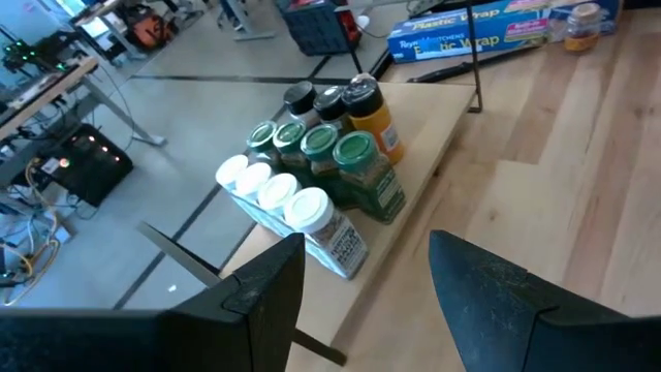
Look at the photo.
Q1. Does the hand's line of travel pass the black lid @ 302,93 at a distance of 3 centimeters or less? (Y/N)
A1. N.

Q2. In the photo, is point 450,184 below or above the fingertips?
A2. Above.

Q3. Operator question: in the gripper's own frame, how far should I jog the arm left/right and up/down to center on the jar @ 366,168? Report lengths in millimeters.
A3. Right 21 millimeters, down 38 millimeters.

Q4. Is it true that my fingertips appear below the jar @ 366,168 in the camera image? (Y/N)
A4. Y.

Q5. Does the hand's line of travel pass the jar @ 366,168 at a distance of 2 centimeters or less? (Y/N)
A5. N.

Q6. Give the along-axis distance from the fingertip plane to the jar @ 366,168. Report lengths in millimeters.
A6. 217 millimeters.

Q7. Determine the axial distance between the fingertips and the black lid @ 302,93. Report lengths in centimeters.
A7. 35 centimeters.

